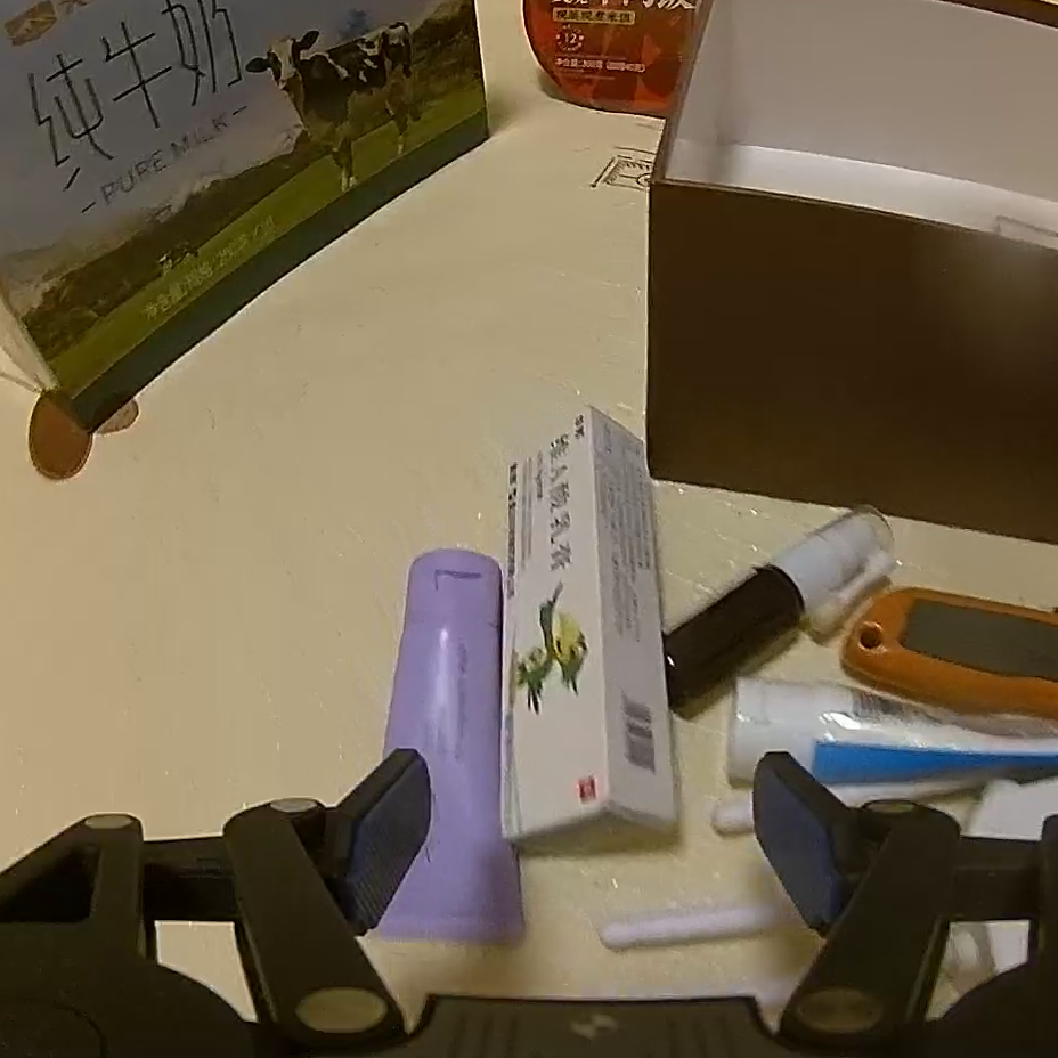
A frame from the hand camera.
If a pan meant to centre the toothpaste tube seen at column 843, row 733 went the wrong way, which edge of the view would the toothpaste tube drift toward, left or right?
Right.
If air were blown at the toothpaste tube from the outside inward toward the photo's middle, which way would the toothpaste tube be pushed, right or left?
Left.
